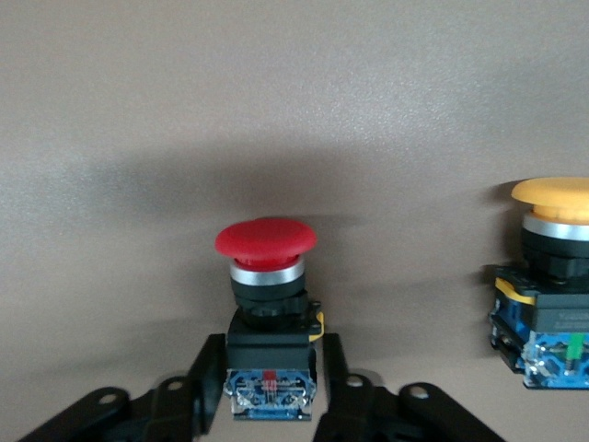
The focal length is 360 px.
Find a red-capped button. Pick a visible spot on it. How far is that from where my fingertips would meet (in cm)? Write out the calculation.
Where the fingertips would meet: pixel (273, 352), depth ≈ 16.4 cm
Red-capped button: pixel (264, 244), depth ≈ 12.7 cm
Forward = object depth − fingertip depth = 12.7 − 16.4 = -3.7 cm
Right of the fingertips ≈ -0.1 cm
Down from the fingertips ≈ -5.2 cm
Total distance = √(forward² + right² + down²) = √((-3.7)² + (-0.1)² + (-5.2)²) = 6.4 cm
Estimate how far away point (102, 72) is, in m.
0.144
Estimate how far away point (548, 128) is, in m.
0.140
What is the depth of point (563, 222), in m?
0.123
